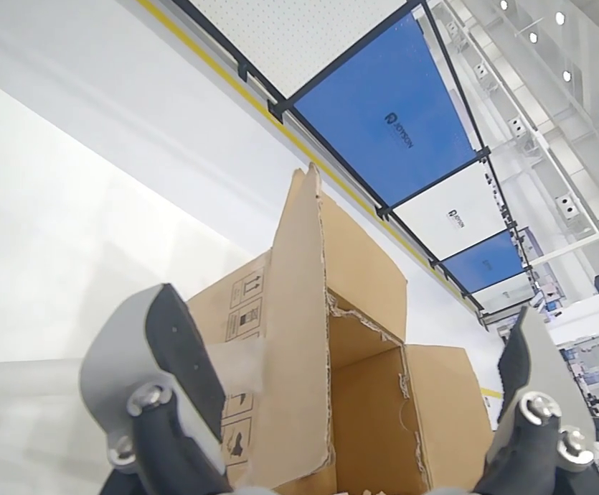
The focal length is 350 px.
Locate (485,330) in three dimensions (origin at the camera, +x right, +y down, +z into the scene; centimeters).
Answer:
(329.0, 145.7, 558.1)

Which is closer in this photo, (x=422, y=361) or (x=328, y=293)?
(x=328, y=293)

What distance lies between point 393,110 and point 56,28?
1.95m

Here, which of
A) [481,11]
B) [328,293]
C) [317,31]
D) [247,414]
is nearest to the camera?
[247,414]

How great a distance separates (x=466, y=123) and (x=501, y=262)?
2427 millimetres

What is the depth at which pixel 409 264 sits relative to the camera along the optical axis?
362.4cm

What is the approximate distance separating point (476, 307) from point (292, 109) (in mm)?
4841

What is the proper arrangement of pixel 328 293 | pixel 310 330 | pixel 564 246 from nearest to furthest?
1. pixel 310 330
2. pixel 328 293
3. pixel 564 246

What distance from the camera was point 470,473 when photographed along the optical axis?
42.4 cm

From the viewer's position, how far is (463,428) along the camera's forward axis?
46.7cm

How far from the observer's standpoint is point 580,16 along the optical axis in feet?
23.71

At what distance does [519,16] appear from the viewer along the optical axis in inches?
328.50

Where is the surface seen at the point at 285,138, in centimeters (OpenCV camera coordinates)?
(-8.9, -73.2, 245.9)

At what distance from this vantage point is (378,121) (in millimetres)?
2627

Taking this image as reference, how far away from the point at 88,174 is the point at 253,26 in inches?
78.00

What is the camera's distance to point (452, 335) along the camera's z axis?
12.513ft

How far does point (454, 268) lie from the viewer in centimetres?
450.2

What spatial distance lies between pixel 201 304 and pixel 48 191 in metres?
0.19

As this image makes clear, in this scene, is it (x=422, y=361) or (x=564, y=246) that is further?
(x=564, y=246)

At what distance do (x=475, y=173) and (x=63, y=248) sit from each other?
335.7cm

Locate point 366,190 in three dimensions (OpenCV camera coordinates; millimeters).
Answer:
(629, -529, 3251)

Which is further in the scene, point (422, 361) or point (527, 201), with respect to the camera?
point (527, 201)

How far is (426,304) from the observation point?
350.2 centimetres
